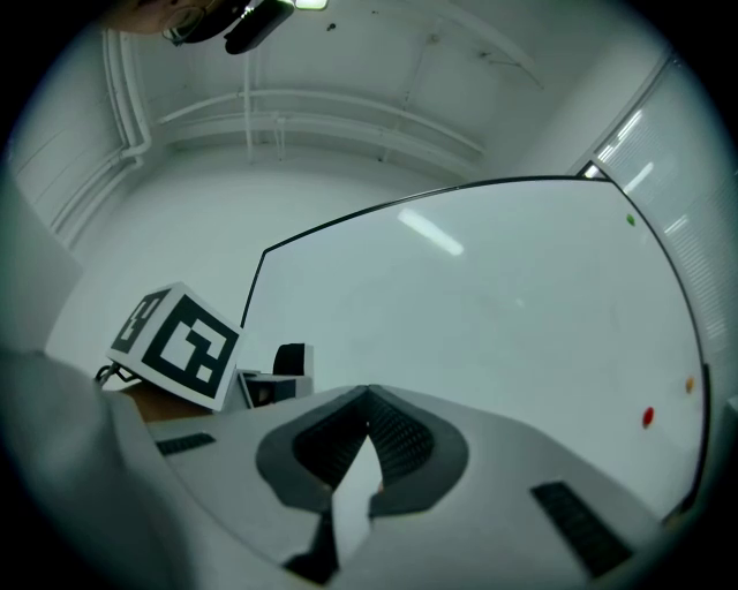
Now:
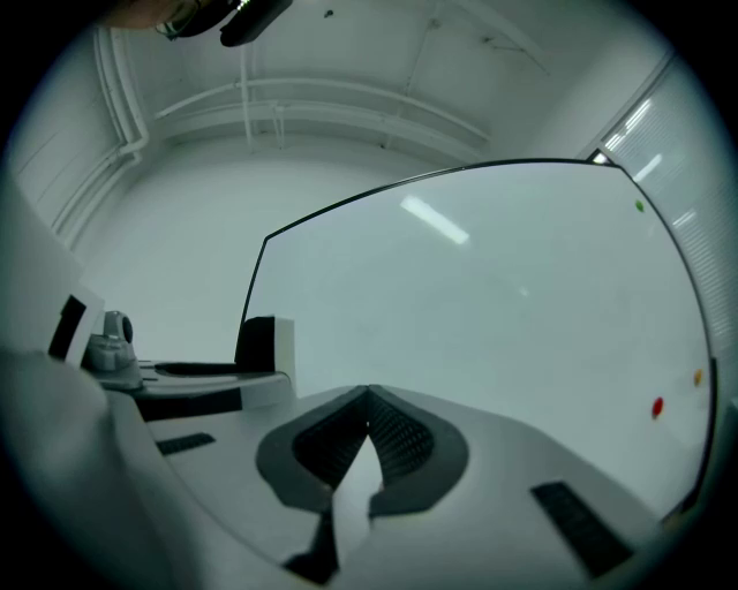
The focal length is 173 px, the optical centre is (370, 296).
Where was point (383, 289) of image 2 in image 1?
[383, 304]
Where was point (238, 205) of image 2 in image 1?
[237, 215]
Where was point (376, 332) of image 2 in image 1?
[376, 346]
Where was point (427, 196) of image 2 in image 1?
[425, 212]
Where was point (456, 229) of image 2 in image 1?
[453, 244]
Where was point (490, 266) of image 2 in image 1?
[486, 281]
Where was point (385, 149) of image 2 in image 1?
[383, 162]
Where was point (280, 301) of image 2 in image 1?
[281, 313]
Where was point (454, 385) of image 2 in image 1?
[453, 397]
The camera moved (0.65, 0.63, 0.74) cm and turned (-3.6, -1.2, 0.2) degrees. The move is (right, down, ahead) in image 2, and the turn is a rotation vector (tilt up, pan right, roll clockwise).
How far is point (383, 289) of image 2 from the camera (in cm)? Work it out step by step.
In image 1: (383, 304)
Lens distortion: small
With the camera's turn undone = (383, 304) rotated by (3.6, 1.2, -0.2) degrees = (387, 293)
Parallax in x = 387 - 383 = 4 px, too small to triangulate
Estimated depth: about 29.2 cm
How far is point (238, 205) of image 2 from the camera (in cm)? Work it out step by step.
In image 1: (237, 215)
Lens distortion: too large to triangulate
Estimated depth: about 92.4 cm
